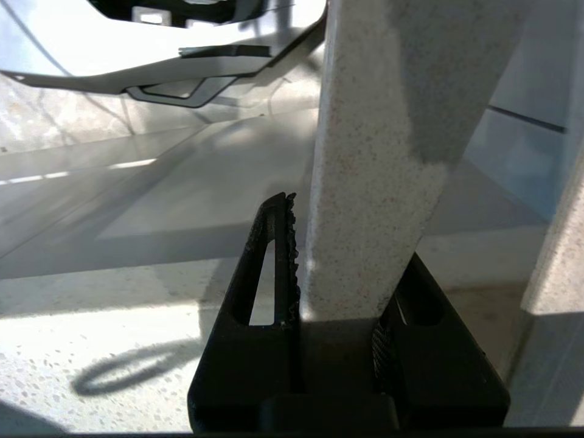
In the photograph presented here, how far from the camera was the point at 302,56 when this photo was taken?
29.11 inches

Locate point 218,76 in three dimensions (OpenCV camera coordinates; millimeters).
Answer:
(-134, -259, 710)

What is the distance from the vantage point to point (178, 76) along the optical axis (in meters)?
0.711

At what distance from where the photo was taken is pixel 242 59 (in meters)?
0.676

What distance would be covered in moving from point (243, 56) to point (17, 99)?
0.646 metres

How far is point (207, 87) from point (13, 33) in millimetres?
344

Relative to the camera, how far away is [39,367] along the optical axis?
165 mm

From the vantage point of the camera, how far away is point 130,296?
0.162m

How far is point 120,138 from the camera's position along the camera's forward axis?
2.969 ft

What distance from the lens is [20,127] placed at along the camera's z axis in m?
0.959

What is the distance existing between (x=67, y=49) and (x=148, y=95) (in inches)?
5.92

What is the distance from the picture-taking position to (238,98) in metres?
0.927

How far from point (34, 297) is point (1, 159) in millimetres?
898

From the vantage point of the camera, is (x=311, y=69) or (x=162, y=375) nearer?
(x=162, y=375)

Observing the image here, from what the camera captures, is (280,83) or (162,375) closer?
(162,375)

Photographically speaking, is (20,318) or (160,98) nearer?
(20,318)

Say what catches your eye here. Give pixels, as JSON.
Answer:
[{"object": "board", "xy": [375, 183]}]

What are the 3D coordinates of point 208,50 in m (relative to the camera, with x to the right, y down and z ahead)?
(-0.144, -0.289, 0.668)
